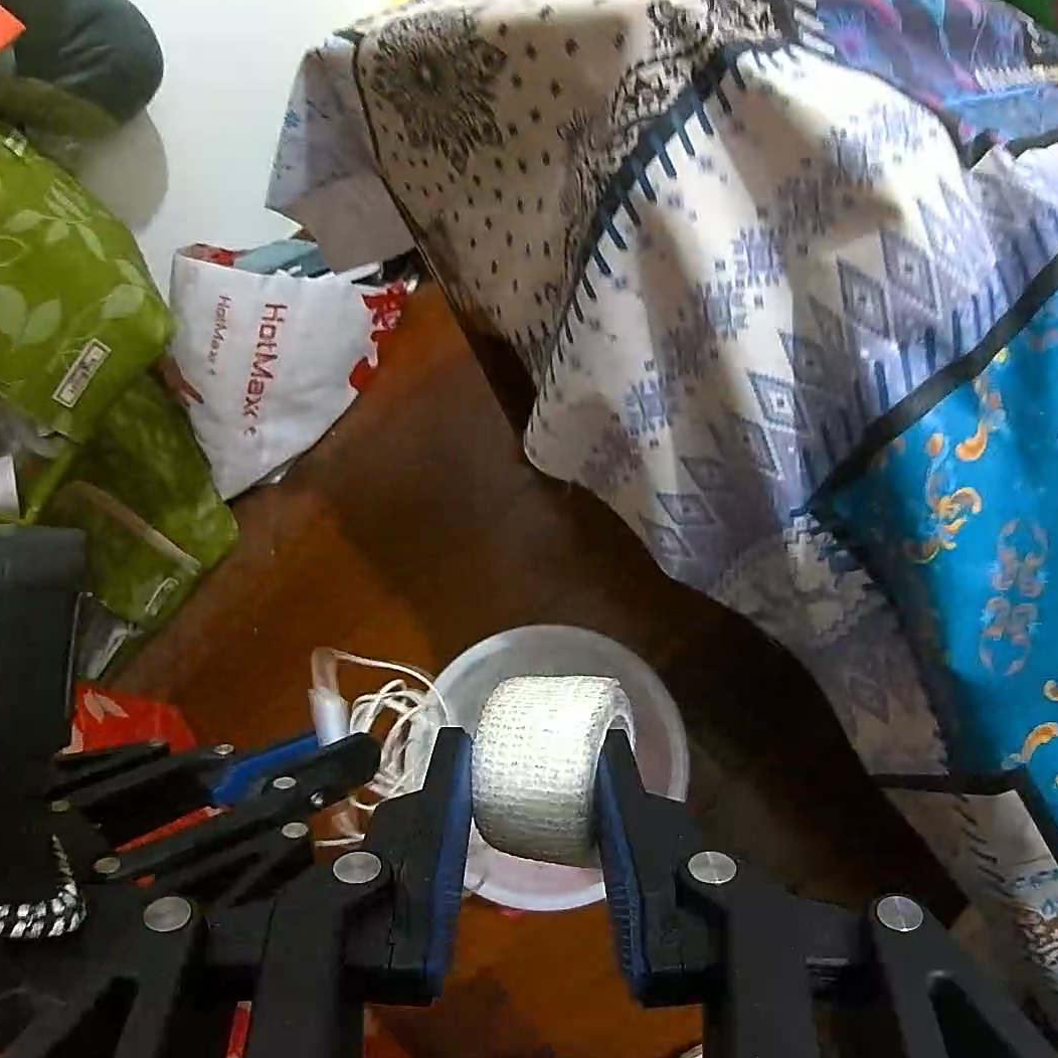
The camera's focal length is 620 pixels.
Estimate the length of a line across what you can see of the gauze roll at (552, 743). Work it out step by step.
Actual size ≈ 3.7 cm
Endpoints: (529, 857), (567, 677)
Size in the image = √((567 − 529)² + (857 − 677)²) = 184 px
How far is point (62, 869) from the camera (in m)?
0.078
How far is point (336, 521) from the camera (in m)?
0.690
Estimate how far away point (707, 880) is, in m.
0.072
